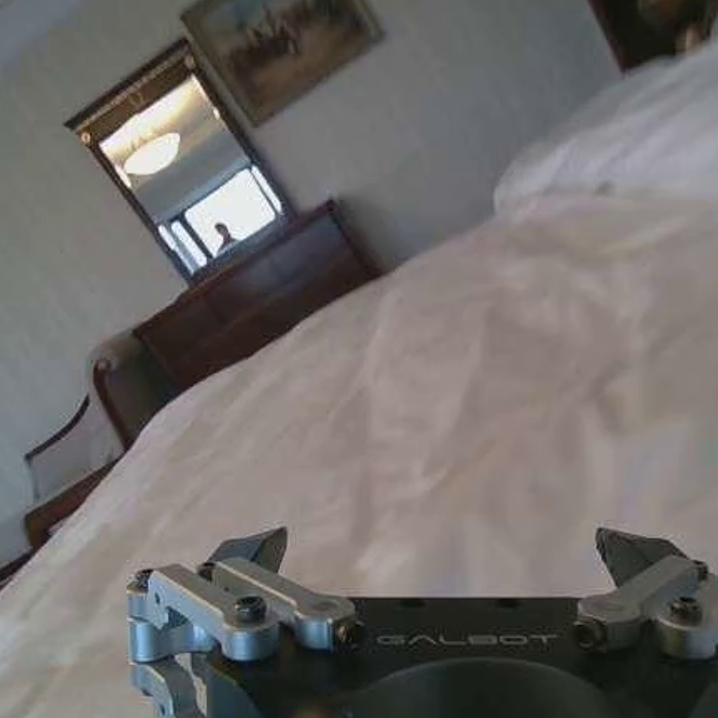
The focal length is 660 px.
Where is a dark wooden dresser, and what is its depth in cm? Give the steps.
Position in the image: (307, 265)
Edge pixels: (156, 359), (350, 239)
Size in the image = sqrt((350 - 156)**2 + (359 - 239)**2) = 228 px
True size ~ 111.6 cm
Distance from the camera = focal length * true size / size in the image = 660 * 111.6 / 228 = 323.1 cm
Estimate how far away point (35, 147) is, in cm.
330.5
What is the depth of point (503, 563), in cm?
31.5
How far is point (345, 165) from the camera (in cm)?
339.6
